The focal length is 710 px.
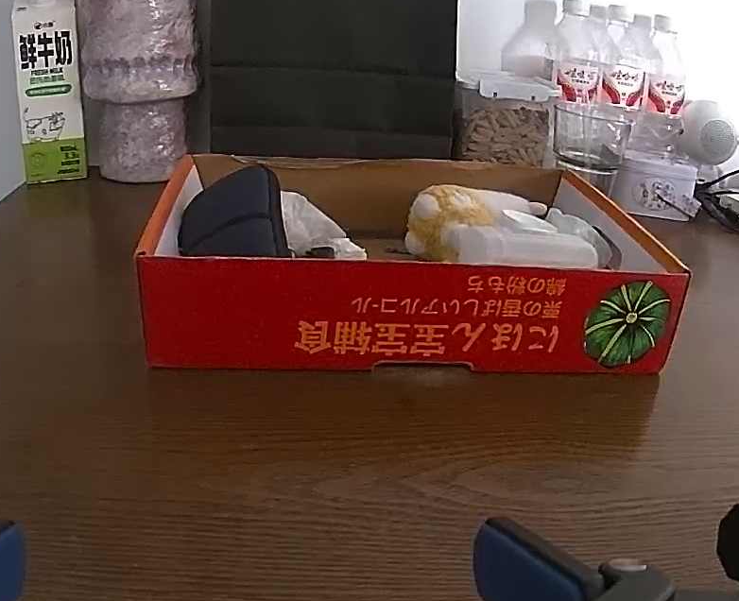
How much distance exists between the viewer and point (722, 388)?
43.2 cm

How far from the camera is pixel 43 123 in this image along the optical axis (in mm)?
717

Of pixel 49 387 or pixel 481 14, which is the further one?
pixel 481 14

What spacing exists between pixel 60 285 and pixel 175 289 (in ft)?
0.574

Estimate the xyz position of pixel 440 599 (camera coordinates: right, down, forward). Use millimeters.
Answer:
(32, 118, 264)

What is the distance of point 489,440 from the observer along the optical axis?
36.3cm

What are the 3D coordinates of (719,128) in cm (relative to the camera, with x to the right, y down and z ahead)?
(45.0, -21.9, 80.0)

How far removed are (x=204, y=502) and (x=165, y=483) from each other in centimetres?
2.3

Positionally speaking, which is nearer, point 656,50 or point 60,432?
point 60,432

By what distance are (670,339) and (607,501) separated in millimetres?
146

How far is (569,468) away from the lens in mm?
347

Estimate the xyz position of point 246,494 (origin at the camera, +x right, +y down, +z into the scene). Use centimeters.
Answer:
(-5.5, 8.9, 31.1)

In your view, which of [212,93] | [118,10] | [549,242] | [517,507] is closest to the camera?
[517,507]

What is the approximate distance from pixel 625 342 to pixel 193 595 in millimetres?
298

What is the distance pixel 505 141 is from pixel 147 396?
1.706 feet

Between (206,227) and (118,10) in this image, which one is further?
(118,10)

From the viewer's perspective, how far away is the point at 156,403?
1.213 feet

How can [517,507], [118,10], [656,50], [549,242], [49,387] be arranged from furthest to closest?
[656,50]
[118,10]
[549,242]
[49,387]
[517,507]

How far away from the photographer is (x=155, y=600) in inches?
9.79

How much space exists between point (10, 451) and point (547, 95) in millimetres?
635

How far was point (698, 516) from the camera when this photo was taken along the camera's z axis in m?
0.318

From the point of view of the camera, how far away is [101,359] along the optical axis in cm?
40.7

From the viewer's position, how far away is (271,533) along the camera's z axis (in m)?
0.291
